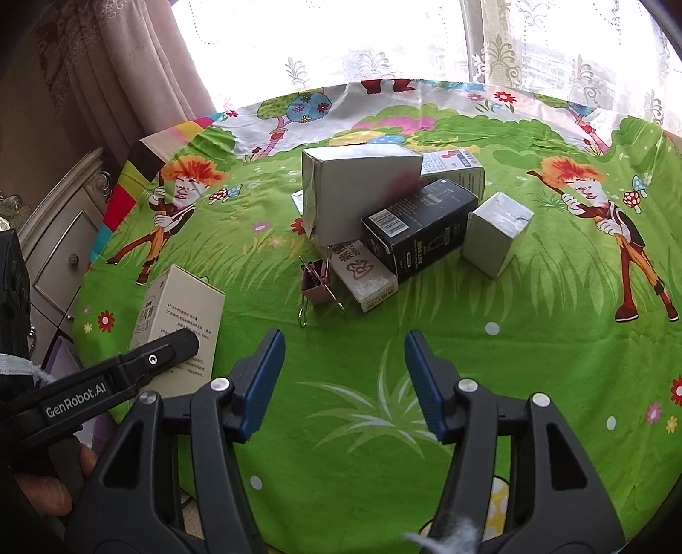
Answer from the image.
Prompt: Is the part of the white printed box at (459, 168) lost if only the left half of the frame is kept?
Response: yes

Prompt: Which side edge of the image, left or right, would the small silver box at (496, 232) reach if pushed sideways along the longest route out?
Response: left

